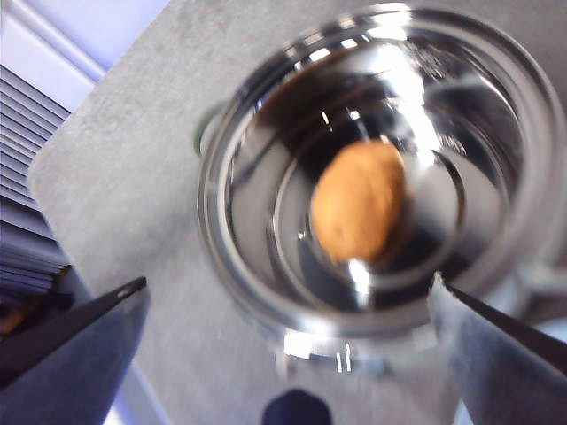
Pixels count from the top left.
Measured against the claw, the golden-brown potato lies right.
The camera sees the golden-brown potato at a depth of 10.9 inches.
